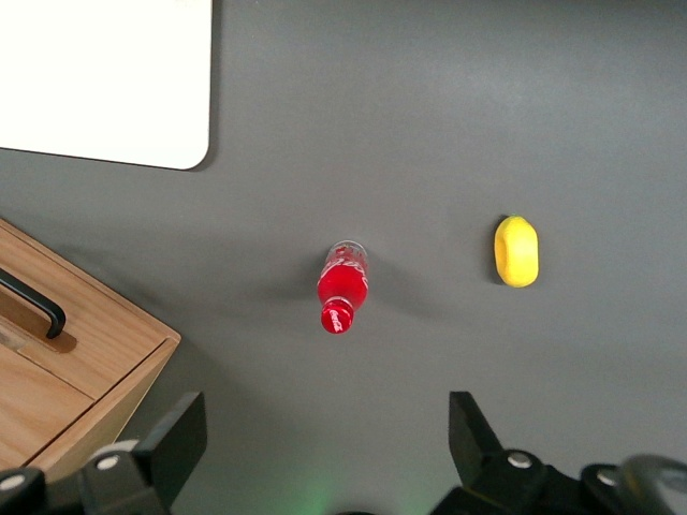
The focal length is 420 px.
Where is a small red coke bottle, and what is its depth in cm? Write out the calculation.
Location: (341, 284)
Edge pixels: (318, 287), (367, 287)
Size in the image = 367 − 318 = 49 px
Physical size ≈ 5.0 cm
Distance from the camera = focal length × physical size ÷ size in the image = 420 × 5.0 ÷ 49 = 42.9 cm
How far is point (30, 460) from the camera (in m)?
0.33
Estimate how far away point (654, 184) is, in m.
0.48
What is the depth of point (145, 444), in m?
0.11
